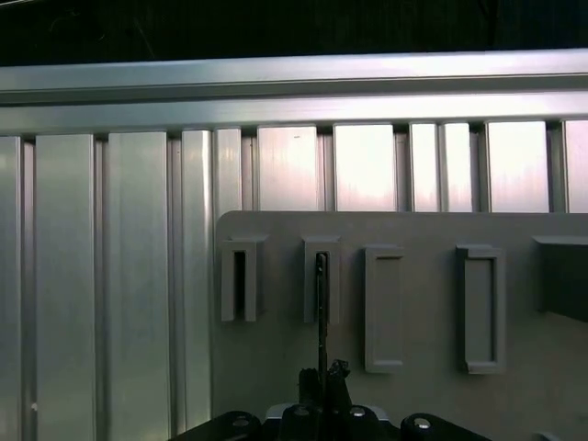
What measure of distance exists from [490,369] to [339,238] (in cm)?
9.2

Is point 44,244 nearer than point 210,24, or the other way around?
point 44,244

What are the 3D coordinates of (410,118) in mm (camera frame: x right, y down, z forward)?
(61, -56, 188)

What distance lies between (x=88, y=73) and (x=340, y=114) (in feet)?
0.440

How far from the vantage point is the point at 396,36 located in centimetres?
96.3

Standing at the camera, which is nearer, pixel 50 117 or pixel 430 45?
pixel 50 117

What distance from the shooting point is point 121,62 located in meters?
0.191

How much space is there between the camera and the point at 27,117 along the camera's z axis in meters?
0.191

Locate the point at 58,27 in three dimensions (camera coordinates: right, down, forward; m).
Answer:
(-0.639, -0.541, 0.982)

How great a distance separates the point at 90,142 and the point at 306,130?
0.373ft

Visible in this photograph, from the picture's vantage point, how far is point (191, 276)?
0.616 feet

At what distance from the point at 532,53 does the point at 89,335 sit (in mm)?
273

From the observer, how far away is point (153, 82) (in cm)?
19.0

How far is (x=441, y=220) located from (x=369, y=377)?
3.37 inches

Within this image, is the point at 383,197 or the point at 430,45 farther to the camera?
the point at 430,45

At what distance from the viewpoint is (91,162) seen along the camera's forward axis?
189 millimetres

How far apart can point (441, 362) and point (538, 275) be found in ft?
0.212

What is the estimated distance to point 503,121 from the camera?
188mm

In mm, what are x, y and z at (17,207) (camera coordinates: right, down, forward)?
(-145, -10, 190)

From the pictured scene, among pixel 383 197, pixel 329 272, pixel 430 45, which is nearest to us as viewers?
pixel 329 272

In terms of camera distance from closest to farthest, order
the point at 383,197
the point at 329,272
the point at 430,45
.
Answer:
1. the point at 329,272
2. the point at 383,197
3. the point at 430,45

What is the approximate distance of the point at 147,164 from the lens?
0.622ft

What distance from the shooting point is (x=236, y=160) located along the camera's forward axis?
0.189 metres
